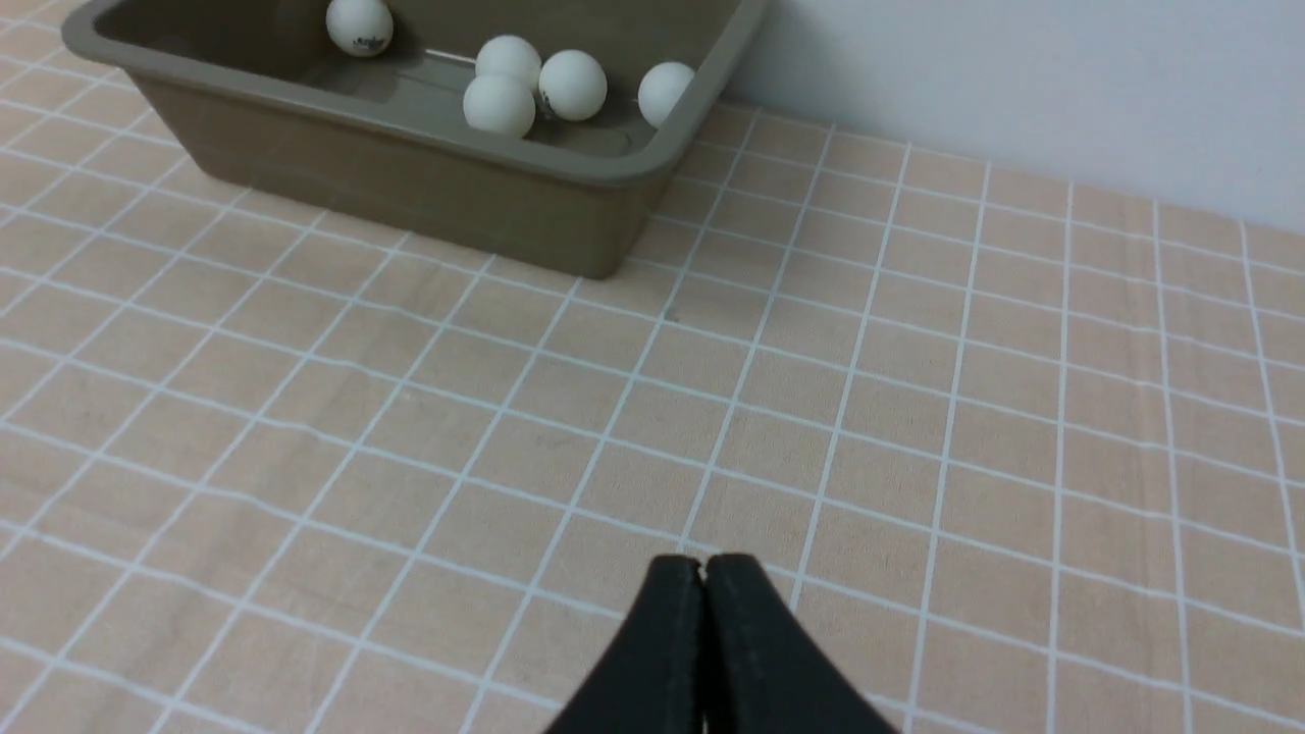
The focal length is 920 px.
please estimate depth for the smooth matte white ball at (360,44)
roughly 23.2 inches
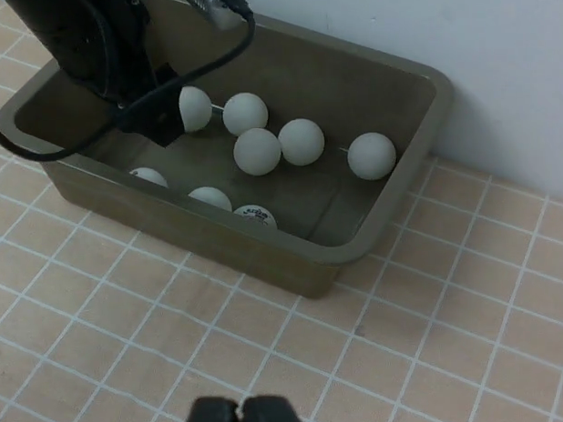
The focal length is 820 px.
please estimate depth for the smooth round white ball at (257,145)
roughly 27.3 inches
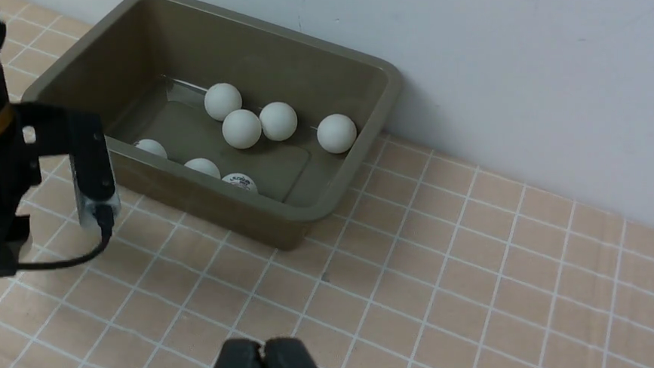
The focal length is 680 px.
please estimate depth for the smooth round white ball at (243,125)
roughly 27.2 inches
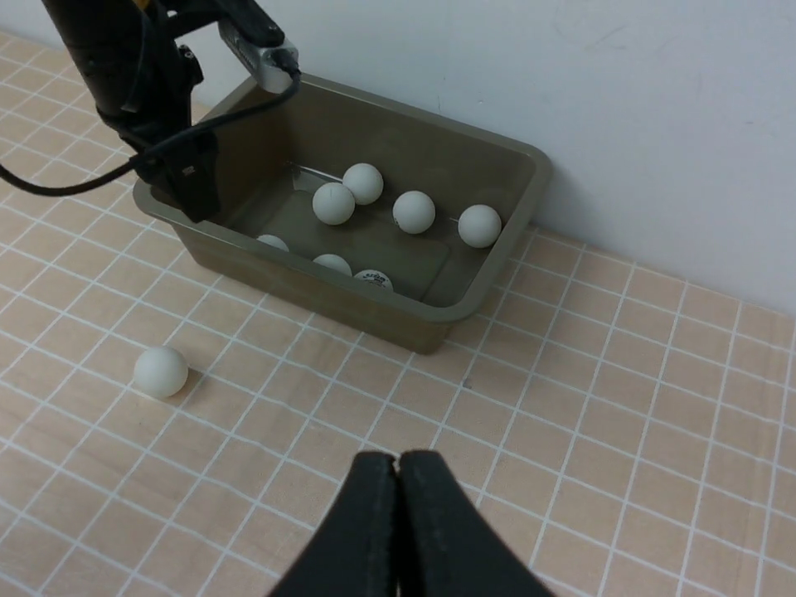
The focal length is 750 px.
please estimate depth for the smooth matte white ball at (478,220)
roughly 27.1 inches
